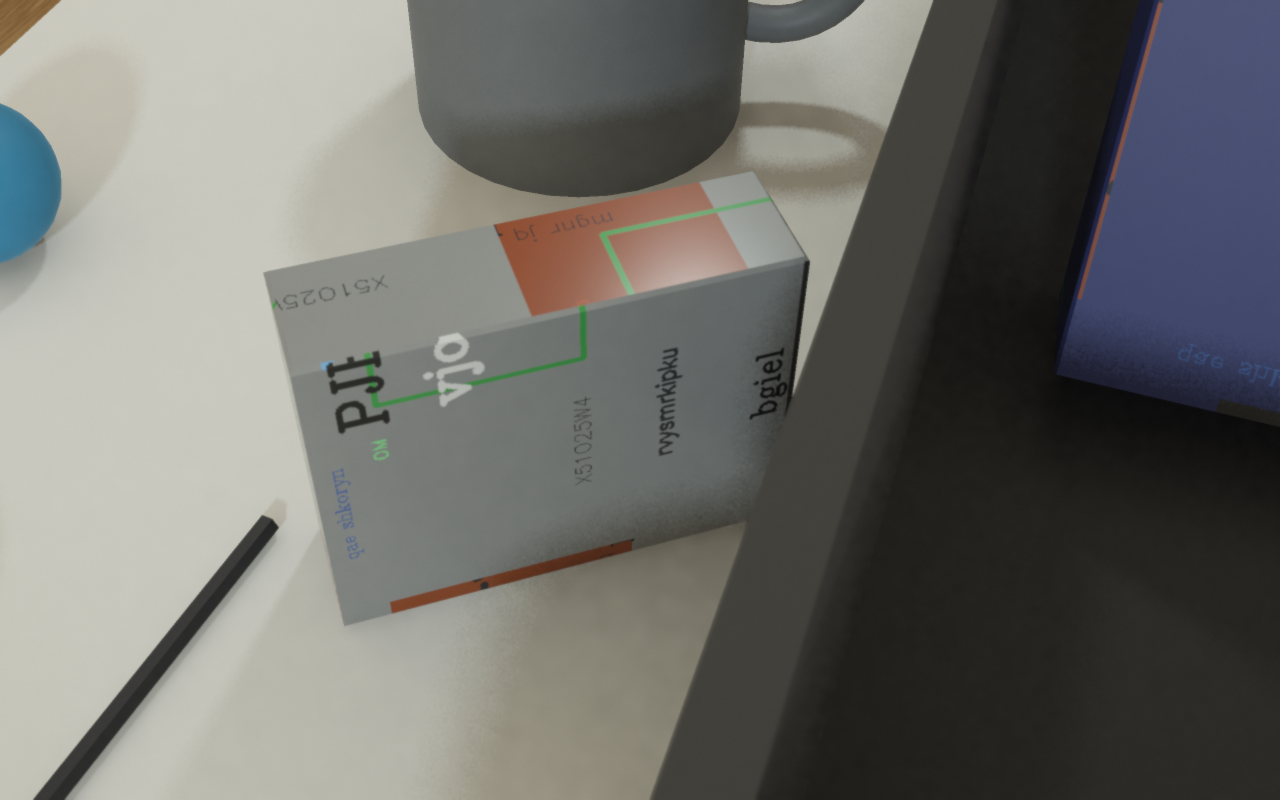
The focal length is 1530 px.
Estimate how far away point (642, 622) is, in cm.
30.6
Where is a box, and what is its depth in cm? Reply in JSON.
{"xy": [540, 388], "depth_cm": 27.3}
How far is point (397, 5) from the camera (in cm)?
45.4
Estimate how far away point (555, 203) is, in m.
0.394
